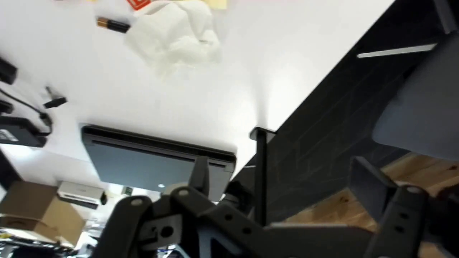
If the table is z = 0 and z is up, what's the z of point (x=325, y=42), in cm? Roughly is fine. about 0 centimetres
